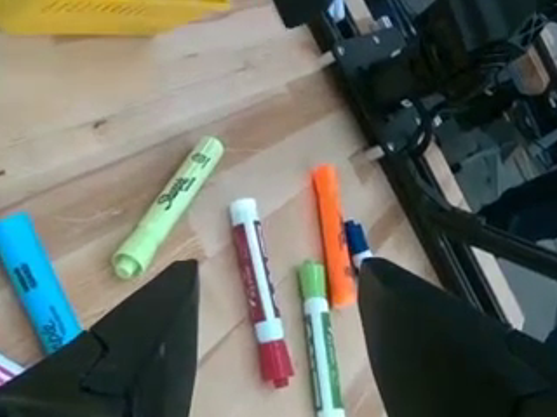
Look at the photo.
What about the red marker at pixel (277,372), within 0.2 metres of the jaw tips? Answer: No
Could you tell me how far to the left or right the green-capped marker at pixel (134,254) is from the fingers? Answer: Left 0.062 metres
Give me the side offset to the blue-tipped marker at pixel (23,254), measured from the fingertips. Answer: Left 0.103 metres
